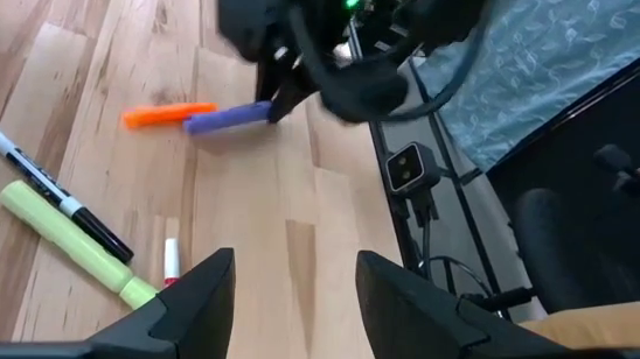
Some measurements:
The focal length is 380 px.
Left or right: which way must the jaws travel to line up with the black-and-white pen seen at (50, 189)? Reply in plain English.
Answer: To reach the black-and-white pen seen at (50, 189), the hand has to go left.
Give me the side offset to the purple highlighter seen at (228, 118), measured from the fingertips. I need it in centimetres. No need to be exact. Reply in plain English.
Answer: The lateral offset of the purple highlighter seen at (228, 118) from the gripper fingertips is 5 centimeters to the left.
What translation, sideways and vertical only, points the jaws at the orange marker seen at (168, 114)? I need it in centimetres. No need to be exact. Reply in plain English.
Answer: Lining up the fingers on the orange marker seen at (168, 114) means moving them 10 centimeters to the left and 2 centimeters up.
